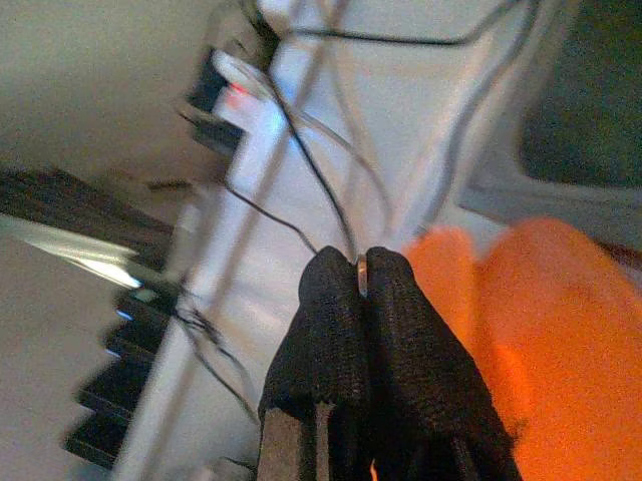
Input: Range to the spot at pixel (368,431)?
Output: Approx. 6.2 cm
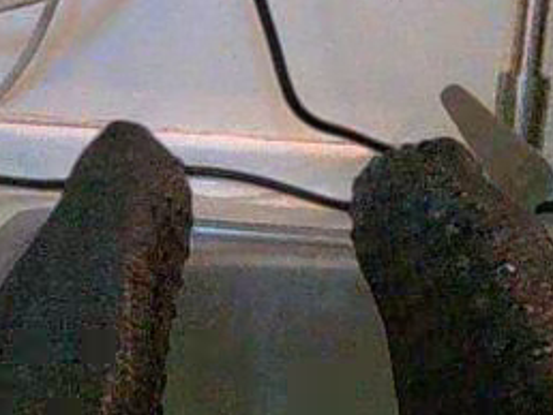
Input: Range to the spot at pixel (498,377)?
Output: Approx. 7.2 cm
